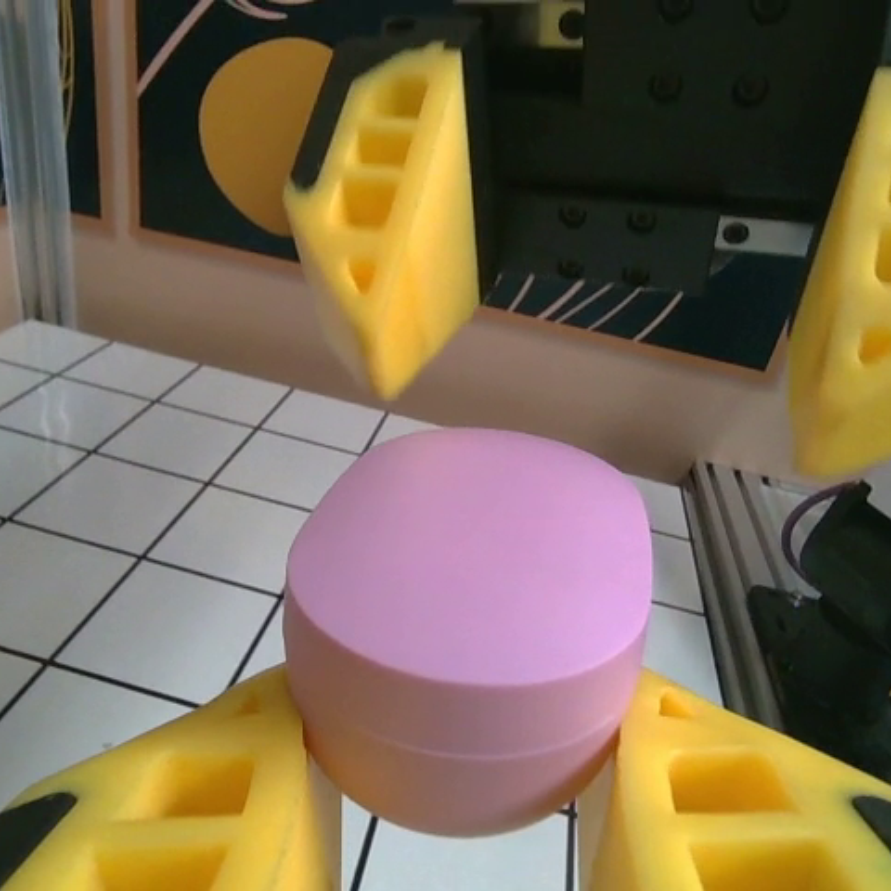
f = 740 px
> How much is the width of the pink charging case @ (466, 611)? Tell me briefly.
Something like 35 millimeters.
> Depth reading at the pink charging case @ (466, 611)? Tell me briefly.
The pink charging case @ (466, 611) sits about 69 millimeters away.
